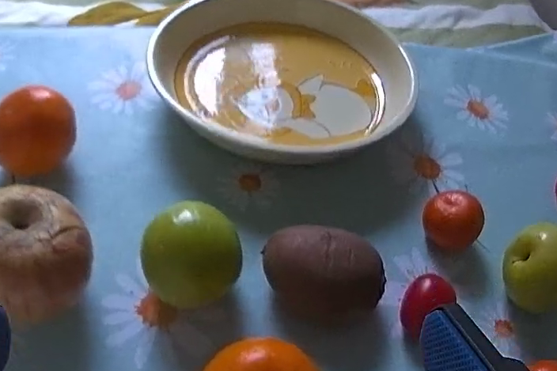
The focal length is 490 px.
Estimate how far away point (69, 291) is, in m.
0.216
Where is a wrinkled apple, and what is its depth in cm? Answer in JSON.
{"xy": [24, 251], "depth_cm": 20.3}
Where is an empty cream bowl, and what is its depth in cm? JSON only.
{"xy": [403, 77], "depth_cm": 34.9}
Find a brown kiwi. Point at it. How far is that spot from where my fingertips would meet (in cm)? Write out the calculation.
Where the fingertips would meet: pixel (216, 290), depth ≈ 13.1 cm
Brown kiwi: pixel (324, 272), depth ≈ 23.1 cm
Ahead = object depth - fingertip depth = 23.1 - 13.1 = 10.0 cm
Right of the fingertips ≈ 5.3 cm
Down from the fingertips ≈ 1.9 cm
Distance = √(ahead² + right² + down²) = √(10.0² + 5.3² + 1.9²) = 11.5 cm
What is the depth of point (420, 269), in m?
0.270
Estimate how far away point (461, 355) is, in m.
0.089
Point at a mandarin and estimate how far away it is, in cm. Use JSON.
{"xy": [452, 221], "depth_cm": 26.1}
